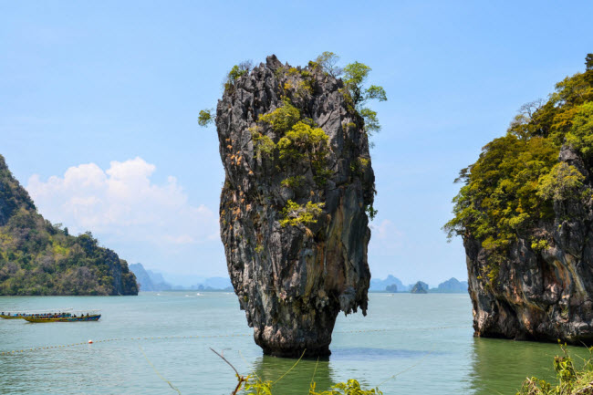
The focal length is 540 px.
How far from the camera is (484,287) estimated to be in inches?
1578

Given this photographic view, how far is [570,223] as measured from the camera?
31.9 m

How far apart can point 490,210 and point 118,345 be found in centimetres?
3008

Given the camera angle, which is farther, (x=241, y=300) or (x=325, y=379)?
(x=241, y=300)

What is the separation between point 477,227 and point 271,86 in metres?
18.8

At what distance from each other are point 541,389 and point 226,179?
25383 mm

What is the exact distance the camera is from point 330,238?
29469 millimetres

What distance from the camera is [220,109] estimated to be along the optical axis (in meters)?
32.3

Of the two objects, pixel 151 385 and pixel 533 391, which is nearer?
pixel 533 391

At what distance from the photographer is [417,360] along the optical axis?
1235 inches

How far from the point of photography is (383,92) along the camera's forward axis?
1320 inches

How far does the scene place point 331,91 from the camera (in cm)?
3197

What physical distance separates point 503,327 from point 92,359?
28.8m

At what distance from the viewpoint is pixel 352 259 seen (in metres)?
29.9

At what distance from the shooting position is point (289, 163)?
2930 centimetres

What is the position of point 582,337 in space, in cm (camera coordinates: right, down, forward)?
(1735, 852, 3256)

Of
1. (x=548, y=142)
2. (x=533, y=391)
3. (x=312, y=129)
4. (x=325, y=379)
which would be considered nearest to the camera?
(x=533, y=391)

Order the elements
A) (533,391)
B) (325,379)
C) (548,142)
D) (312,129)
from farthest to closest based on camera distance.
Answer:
(548,142) > (312,129) > (325,379) > (533,391)

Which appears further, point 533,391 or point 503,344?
point 503,344

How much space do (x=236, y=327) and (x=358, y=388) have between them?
53.8m

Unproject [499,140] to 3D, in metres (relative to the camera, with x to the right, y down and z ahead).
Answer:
(14.65, -4.08, 38.75)

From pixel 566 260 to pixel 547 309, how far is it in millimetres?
4094

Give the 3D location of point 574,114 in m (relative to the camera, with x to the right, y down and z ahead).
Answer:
(18.13, -5.42, 35.03)
